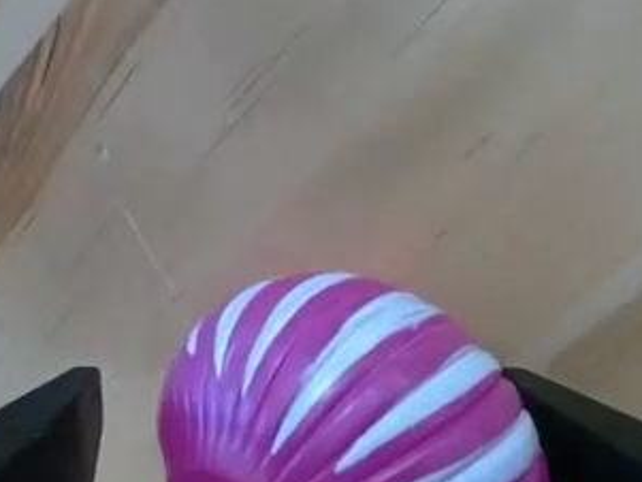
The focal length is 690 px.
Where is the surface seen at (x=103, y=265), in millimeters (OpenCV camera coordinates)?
(-37, 4, 113)

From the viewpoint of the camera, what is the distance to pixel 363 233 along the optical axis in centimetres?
11.3

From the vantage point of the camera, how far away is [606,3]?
0.106 metres

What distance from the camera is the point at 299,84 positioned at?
107 millimetres

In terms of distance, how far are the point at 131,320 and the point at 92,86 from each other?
39 mm

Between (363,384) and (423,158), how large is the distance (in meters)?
0.045

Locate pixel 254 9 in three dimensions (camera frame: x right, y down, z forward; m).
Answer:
(-0.010, -0.034, 0.104)

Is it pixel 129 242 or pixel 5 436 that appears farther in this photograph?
pixel 129 242

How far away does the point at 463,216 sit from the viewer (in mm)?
113

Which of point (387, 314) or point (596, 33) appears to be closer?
point (387, 314)

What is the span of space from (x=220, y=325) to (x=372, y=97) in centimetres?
4.3

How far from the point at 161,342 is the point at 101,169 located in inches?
1.22

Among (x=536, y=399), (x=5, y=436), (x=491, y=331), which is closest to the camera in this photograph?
(x=5, y=436)

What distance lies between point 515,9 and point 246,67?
4.0 cm

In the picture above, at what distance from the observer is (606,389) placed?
121mm

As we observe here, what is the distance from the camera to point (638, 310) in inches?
4.62

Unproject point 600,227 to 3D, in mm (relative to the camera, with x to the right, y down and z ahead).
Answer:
(44, -2, 114)

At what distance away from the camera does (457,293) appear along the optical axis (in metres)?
0.116

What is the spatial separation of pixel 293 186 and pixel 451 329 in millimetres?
37

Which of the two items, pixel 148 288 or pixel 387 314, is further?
pixel 148 288

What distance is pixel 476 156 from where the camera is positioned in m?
0.111

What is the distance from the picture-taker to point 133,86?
106mm

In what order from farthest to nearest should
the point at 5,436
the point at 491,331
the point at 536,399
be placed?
1. the point at 491,331
2. the point at 536,399
3. the point at 5,436
